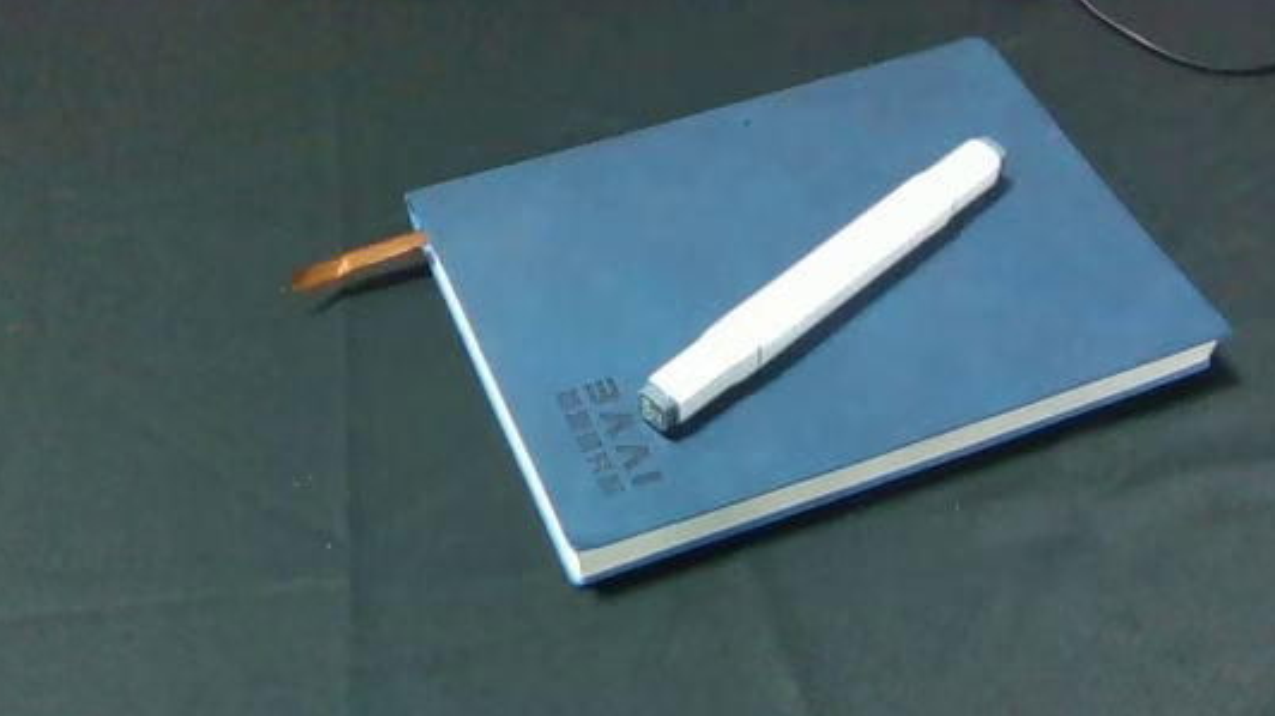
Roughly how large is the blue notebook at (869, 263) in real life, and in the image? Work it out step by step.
Physical span: about 20.8 cm
Edges: (487, 391), (1106, 185)
Apparent span = sqrt((1106 - 487)^2 + (391 - 185)^2) = 652 px
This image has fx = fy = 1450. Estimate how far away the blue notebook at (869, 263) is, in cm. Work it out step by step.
Depth = focal length * physical span / apparent span = 1450 * 20.8 / 652 = 46.3 cm
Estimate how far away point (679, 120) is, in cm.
48.2
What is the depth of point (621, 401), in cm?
41.3
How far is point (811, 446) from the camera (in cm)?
40.4
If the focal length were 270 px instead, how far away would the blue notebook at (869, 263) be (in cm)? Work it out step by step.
Depth = focal length * physical span / apparent span = 270 * 20.8 / 652 = 8.6 cm
